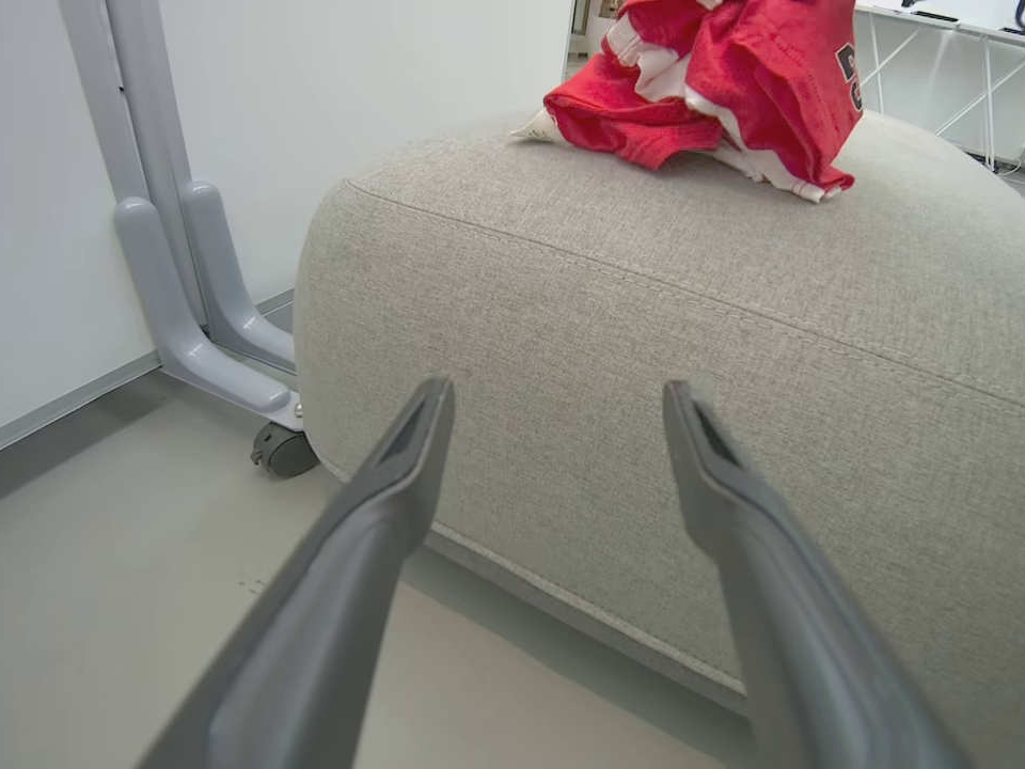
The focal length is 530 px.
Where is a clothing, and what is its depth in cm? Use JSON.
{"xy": [713, 85], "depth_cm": 26.2}
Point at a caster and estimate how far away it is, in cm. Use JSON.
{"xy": [284, 449], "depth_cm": 51.0}
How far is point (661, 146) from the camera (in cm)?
30.2
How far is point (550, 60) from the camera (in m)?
1.13
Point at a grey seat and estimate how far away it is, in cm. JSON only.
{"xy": [713, 352], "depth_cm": 23.9}
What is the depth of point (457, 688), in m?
0.39
